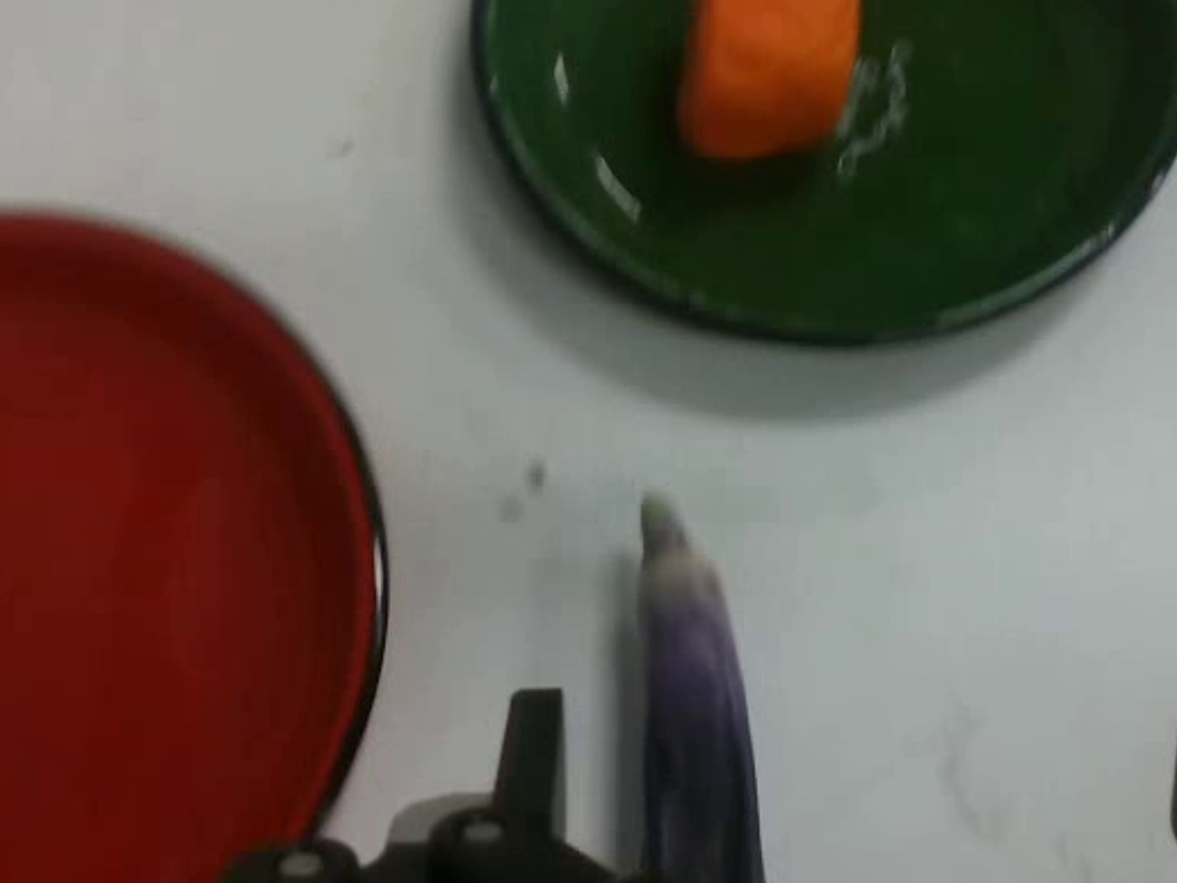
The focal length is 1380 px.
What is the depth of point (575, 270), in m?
0.437
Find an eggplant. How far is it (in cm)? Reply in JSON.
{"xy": [701, 717], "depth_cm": 35.5}
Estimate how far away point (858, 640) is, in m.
0.394
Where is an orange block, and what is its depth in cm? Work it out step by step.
Location: (769, 42)
Opposite edges: (689, 39), (856, 62)
Size in the image = sqrt((856 - 689)^2 + (62 - 39)^2) = 169 px
Real size: about 4.9 cm
Depth = focal length * real size / size in the image = 1380 * 4.9 / 169 = 40.0 cm
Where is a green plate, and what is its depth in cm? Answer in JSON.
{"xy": [1000, 213], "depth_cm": 43.4}
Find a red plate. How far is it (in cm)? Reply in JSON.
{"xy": [112, 626], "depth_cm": 39.6}
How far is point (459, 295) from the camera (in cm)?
43.5
